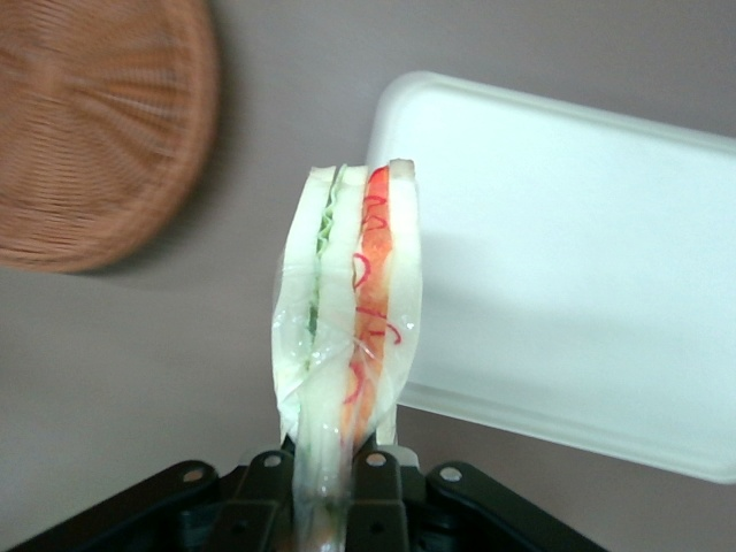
Q: Distance of the spot at (87, 358) from the lens? In centimetres, please. No need to be exact. Return JSON.
A: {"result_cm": 41}
Q: I'd like the distance from the camera to the spot at (667, 104). In centimetres, please. No need to be exact. Return JSON.
A: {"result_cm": 33}
Q: Where along the depth axis is the spot at (198, 271), counting from the camera? In centimetres, please. No need to be exact. Return JSON.
A: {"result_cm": 39}
Q: Give the 3D distance separating the spot at (186, 339) and the spot at (87, 358). In centimetres, please. No need to be exact. Return JSON.
A: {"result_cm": 10}
Q: Measure the straight-line distance from the spot at (626, 171) to the spot at (83, 373). In centimetres, please. No need to be exact. Return JSON.
A: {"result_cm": 50}
Q: How much extra distance from the camera does the spot at (186, 339) have compared with the spot at (626, 171)? In centimetres, please. No need to be exact. Return JSON.
A: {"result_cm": 6}
